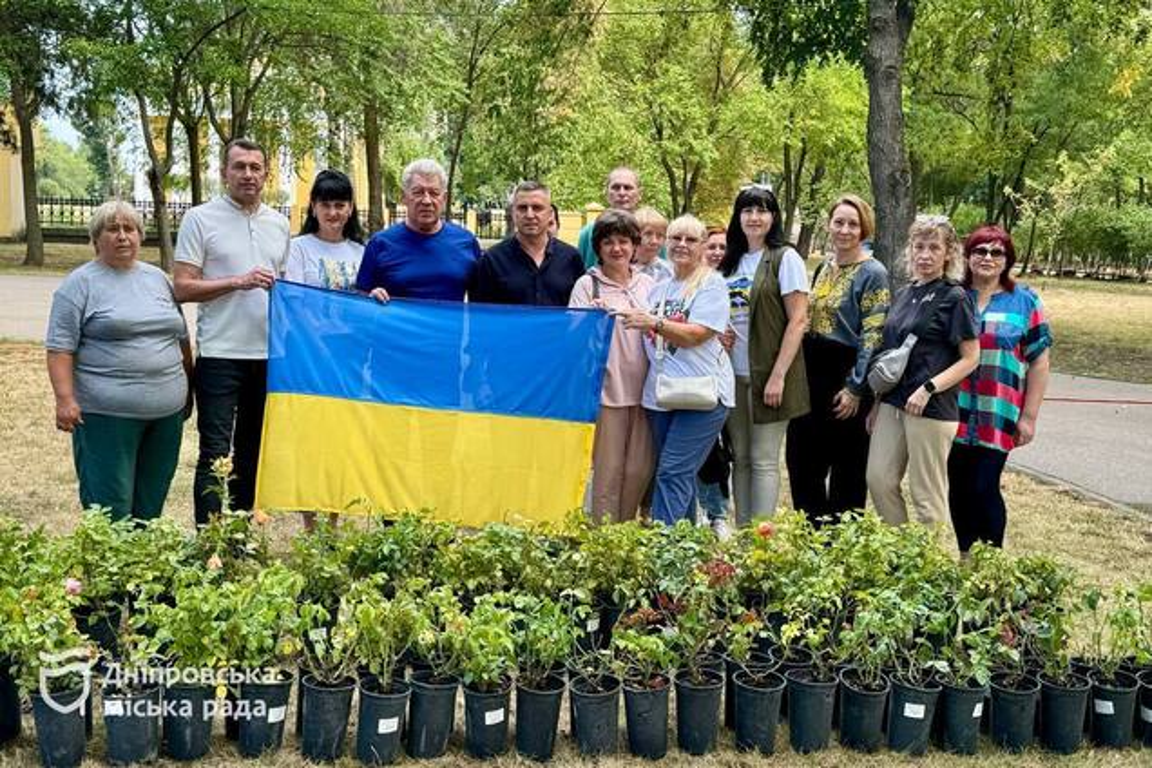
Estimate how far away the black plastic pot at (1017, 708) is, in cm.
406.6
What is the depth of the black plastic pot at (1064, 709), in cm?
405.9
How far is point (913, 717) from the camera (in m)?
3.973
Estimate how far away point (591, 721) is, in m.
3.863
